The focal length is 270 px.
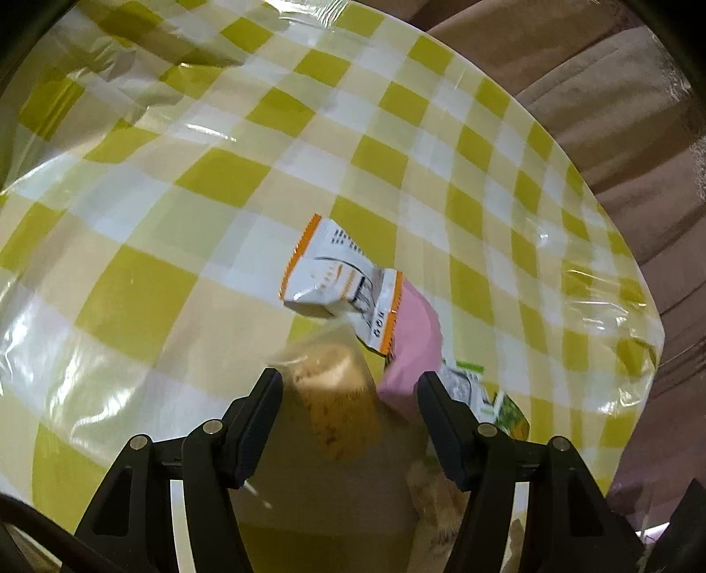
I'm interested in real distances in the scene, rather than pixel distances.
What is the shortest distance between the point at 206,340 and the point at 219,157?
0.444 ft

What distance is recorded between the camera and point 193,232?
0.131 meters

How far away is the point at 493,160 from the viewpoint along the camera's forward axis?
0.942 feet

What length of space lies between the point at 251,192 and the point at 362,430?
6.13 inches

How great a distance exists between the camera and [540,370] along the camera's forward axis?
220 mm

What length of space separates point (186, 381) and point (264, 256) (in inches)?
3.11

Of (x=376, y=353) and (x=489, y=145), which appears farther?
(x=489, y=145)

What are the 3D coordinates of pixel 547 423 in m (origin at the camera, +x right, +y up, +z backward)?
(0.194, -0.118, -0.194)

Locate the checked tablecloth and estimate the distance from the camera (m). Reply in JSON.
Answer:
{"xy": [146, 282], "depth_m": 0.108}

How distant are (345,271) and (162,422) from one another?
0.371 feet

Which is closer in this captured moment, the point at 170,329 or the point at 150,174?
the point at 170,329

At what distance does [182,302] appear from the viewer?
0.114 m

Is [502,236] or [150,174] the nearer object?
[150,174]

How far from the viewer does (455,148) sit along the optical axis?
0.272m

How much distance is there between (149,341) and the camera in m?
0.098

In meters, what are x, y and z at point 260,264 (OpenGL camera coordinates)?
(-0.048, 0.021, -0.142)

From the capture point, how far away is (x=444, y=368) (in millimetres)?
147

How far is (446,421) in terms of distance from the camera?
0.077 m
